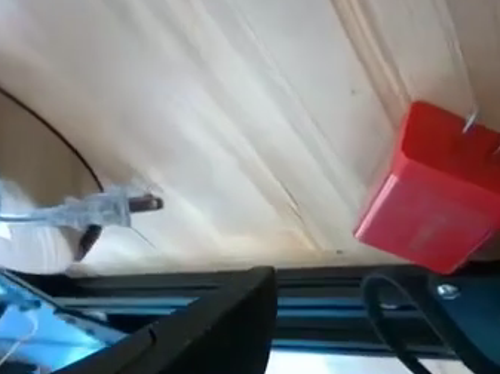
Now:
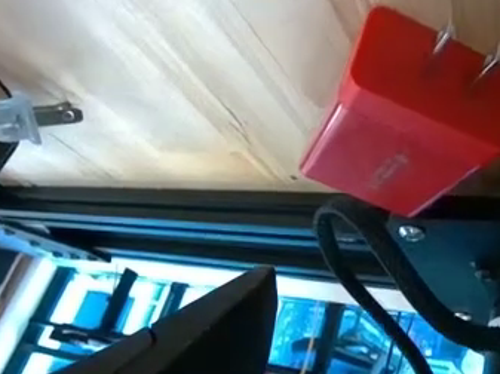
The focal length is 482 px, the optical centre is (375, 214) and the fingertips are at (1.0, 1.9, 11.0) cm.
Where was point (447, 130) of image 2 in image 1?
[477, 190]
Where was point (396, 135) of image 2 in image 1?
[436, 198]
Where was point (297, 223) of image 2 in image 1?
[342, 294]
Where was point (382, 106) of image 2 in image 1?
[425, 173]
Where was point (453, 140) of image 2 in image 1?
[482, 198]
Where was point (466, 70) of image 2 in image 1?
[488, 145]
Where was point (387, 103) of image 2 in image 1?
[430, 170]
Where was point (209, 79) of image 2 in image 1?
[277, 168]
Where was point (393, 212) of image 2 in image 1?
[433, 271]
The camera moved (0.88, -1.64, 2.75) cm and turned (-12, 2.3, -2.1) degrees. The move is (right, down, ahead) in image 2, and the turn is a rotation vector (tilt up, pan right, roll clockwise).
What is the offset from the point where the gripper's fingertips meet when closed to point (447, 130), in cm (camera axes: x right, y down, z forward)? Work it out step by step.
In image 1: (477, 190)
Lens distortion: small
Corrected for the turn = (477, 190) rotated by (12, -2.3, 2.1) degrees = (463, 90)
Parallax in y = 90 - 130 = -40 px
Pixels from centre = 90 - 214 = -124 px
Depth = (focal length * move down - pixels from centre * move ahead) / parallax = (482 * (-1.64) - (-124) * 2.75) / (-40) = (-790.48 - (-341)) / (-40) = -449.48 / (-40) = 11.2 cm
Right of the camera = (x - centre x) * depth / focal length = (447 - 375) * 11.2 / 482 = 1.7 cm
Down from the camera = (y - centre y) * depth / focal length = (130 - 214) * 11.2 / 482 = -2.0 cm
Offset = (right, down, depth) - fingertips = (1.7, -2.0, 11.2) - (1.0, 1.9, 11.0) = (0.7, -3.9, 0.2) cm
Would the fingertips close on that exact spot? no
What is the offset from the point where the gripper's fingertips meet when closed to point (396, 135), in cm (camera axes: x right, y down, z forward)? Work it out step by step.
In image 1: (436, 198)
Lens distortion: small
Corrected for the turn = (436, 198) rotated by (12, -2.3, 2.1) degrees = (420, 97)
Parallax in y = 97 - 135 = -38 px
Pixels from centre = 97 - 214 = -117 px
Depth = (focal length * move down - pixels from centre * move ahead) / parallax = (482 * (-1.64) - (-117) * 2.75) / (-38) = (-790.48 - (-321.75)) / (-38) = -468.73 / (-38) = 12.3 cm
Right of the camera = (x - centre x) * depth / focal length = (396 - 375) * 12.3 / 482 = 0.5 cm
Down from the camera = (y - centre y) * depth / focal length = (135 - 214) * 12.3 / 482 = -2.0 cm
Offset = (right, down, depth) - fingertips = (0.5, -2.0, 12.3) - (1.0, 1.9, 11.0) = (-0.5, -3.9, 1.3) cm
Would the fingertips close on that exact spot? no
